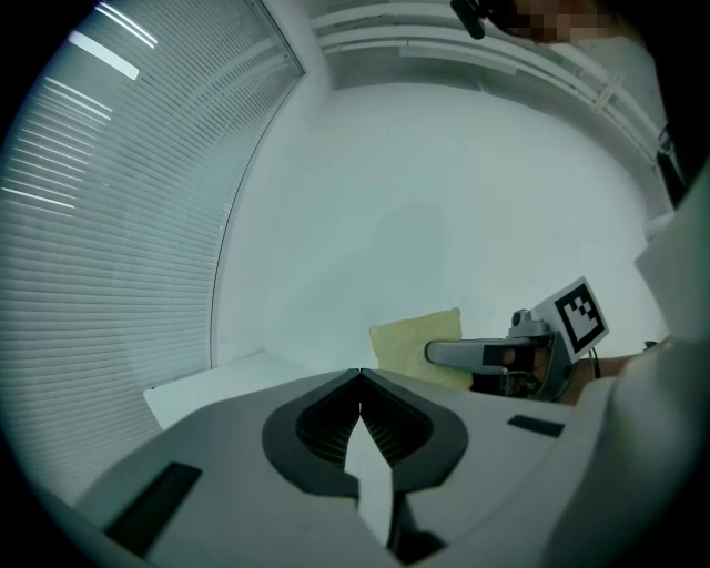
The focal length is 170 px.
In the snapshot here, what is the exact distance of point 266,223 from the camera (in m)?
0.725

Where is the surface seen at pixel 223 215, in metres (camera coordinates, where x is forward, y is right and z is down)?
(0.524, -0.515, -0.267)

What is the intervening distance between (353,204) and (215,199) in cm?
56.3

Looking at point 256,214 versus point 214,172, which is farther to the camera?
point 256,214

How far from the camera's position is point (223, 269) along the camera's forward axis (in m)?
0.559

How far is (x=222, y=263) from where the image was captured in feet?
1.814

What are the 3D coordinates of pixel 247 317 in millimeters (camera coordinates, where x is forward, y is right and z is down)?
(702, -509, 158)

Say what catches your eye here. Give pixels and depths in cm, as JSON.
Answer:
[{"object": "bread", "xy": [415, 341], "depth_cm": 18.1}]

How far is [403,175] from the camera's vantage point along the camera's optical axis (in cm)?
65.8

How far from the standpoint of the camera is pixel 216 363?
1.759 feet

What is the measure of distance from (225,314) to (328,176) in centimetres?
80.0

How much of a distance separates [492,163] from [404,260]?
0.653m

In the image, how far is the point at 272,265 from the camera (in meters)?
0.806

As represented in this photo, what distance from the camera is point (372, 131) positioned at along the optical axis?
0.722 metres

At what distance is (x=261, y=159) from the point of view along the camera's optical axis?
0.591 meters

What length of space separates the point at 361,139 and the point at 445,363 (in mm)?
1042

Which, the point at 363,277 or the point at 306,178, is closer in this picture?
the point at 363,277

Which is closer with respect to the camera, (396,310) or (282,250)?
(396,310)
